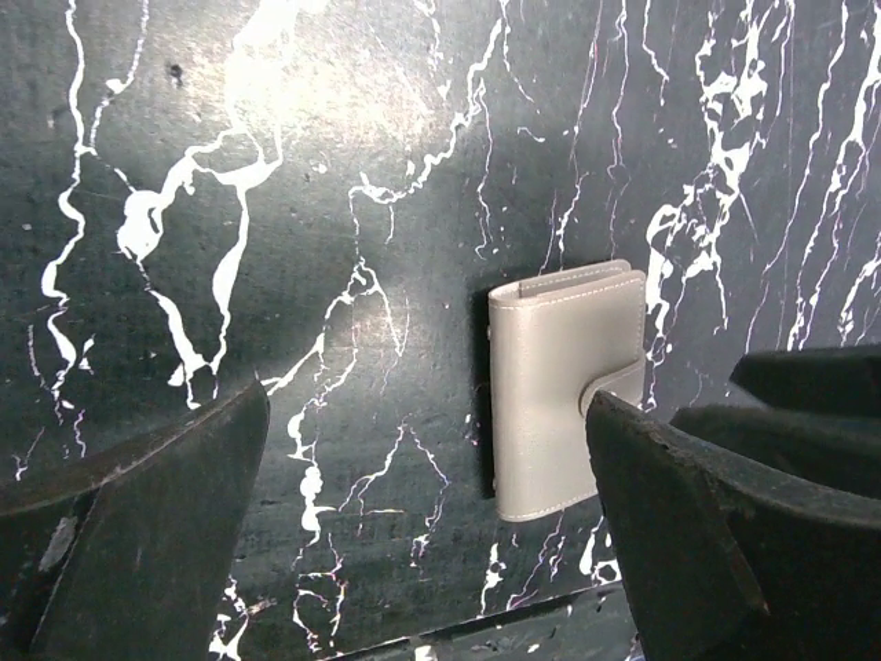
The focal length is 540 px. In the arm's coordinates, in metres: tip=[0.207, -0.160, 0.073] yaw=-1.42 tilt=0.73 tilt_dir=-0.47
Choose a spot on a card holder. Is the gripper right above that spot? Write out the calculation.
Card holder: at (567, 329)
Going straight down, the gripper lands at: (352, 343)
Offset right in the picture ≈ 0.082 m
Offset up in the picture ≈ 0.000 m
Picture right, in the arm's axes = (cos(yaw), sin(yaw)) = (cos(-1.42), sin(-1.42)) = (0.150, -0.989)
Picture up, in the arm's axes = (-sin(yaw), cos(yaw)) = (0.989, 0.150)
Move = offset right × picture right + offset up × picture up = 0.082 × (0.150, -0.989) + 0.000 × (0.989, 0.150) = (0.012, -0.081) m
Goal = tip + move = (0.207, -0.160) + (0.012, -0.081) = (0.219, -0.241) m
Distance to move = √(0.012² + (-0.081)²) = 0.082 m
Lined up (within 0.02 m)? 0.082 ≥ 0.02, so no
